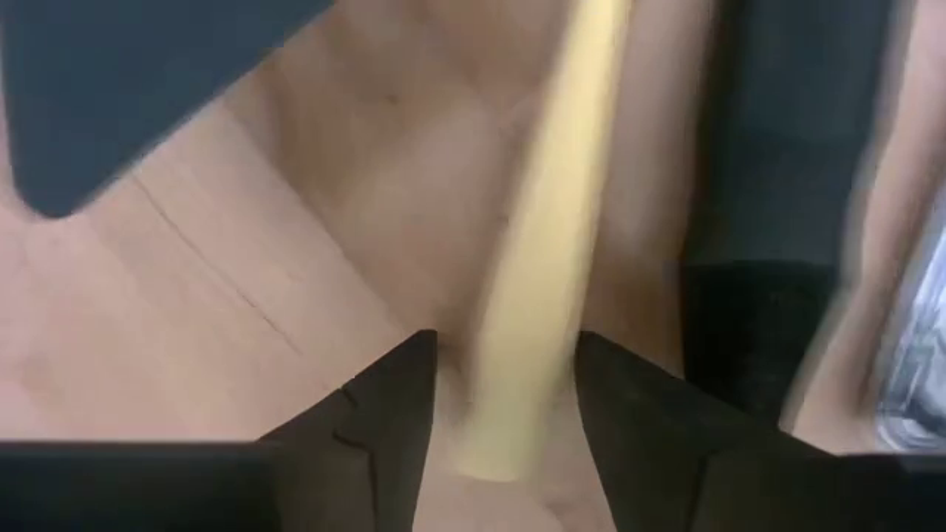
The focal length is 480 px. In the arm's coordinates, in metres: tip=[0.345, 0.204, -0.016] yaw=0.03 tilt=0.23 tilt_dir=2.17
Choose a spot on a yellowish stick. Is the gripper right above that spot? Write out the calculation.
Yellowish stick: at (523, 340)
Going straight down, the gripper lands at: (515, 350)
Offset right in the picture ≈ 0.002 m
Offset up in the picture ≈ 0.005 m
Picture right, in the arm's axes = (cos(yaw), sin(yaw)) = (cos(0.03), sin(0.03)) = (1.000, 0.030)
Picture up, in the arm's axes = (-sin(yaw), cos(yaw)) = (-0.030, 1.000)
Move = offset right × picture right + offset up × picture up = 0.002 × (1.000, 0.030) + 0.005 × (-0.030, 1.000) = (0.002, 0.005) m
Target = tip + move = (0.345, 0.204) + (0.002, 0.005) = (0.347, 0.209) m
Length of the move = √(0.002² + 0.005²) = 0.005 m
Lined up (within 0.02 m)? 0.005 < 0.02, so yes
